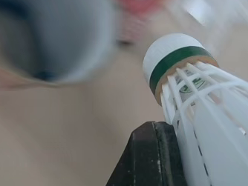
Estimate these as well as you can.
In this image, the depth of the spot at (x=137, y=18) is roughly 0.33 metres.
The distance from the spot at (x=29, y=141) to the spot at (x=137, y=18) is 0.18 metres.
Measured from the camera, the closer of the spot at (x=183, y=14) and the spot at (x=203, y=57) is the spot at (x=203, y=57).
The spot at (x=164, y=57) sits 0.10 metres from the camera.
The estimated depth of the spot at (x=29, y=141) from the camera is 0.24 metres.
